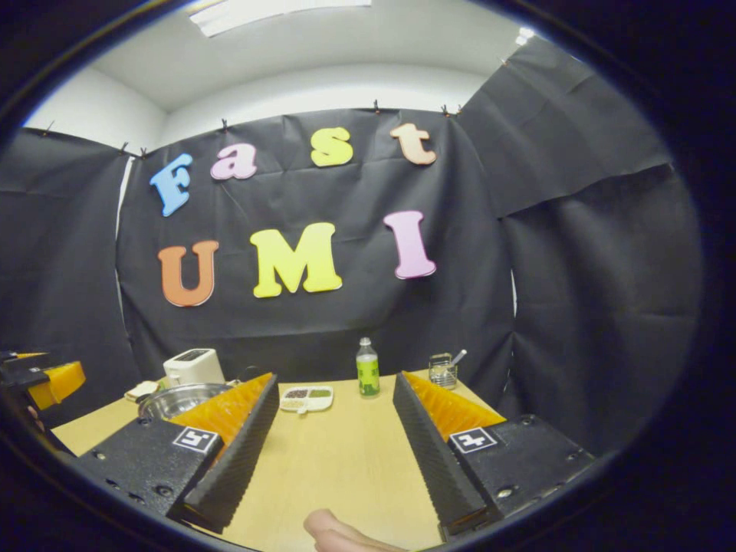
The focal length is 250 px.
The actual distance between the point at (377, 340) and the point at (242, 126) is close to 140.6 cm.
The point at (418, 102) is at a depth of 114.7 cm.
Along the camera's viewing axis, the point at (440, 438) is 7.3 cm out.
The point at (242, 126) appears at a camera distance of 97.1 cm.
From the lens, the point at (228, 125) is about 99.9 cm away.
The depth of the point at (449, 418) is 9.0 cm.
